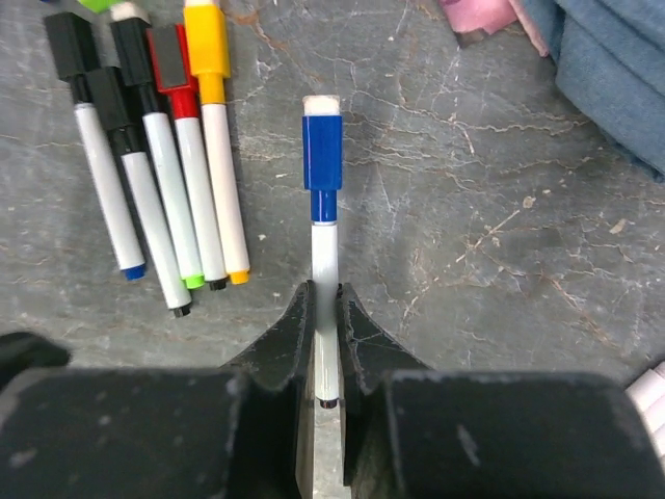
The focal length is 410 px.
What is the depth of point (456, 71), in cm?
15.5
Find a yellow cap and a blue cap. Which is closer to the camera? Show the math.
Yellow cap: pixel (204, 20), depth ≈ 14.9 cm
Blue cap: pixel (322, 130), depth ≈ 12.8 cm
Depths: 12.8 < 14.9
Answer: blue cap
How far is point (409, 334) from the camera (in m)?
0.17
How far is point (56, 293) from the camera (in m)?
0.19
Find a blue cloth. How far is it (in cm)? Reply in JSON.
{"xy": [606, 44], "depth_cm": 12.3}
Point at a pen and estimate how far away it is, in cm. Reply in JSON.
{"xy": [68, 31], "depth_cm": 15.4}
